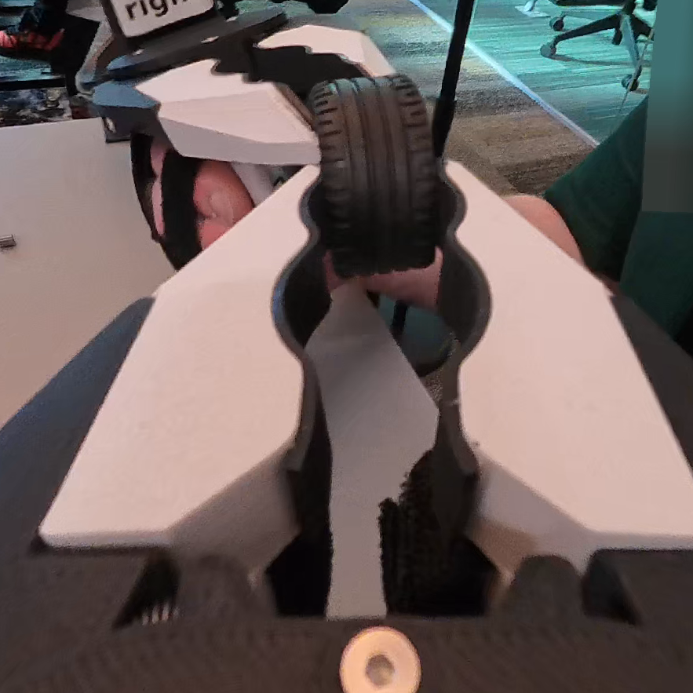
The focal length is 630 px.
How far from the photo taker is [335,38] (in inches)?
7.19

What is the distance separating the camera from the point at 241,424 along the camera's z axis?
7.7 cm

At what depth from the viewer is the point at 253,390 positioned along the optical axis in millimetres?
81

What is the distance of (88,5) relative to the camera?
5.171 feet

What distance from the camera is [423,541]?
27.0cm

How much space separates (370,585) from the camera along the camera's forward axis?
0.278 metres

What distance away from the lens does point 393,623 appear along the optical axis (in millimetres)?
57

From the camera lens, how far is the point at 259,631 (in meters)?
0.057
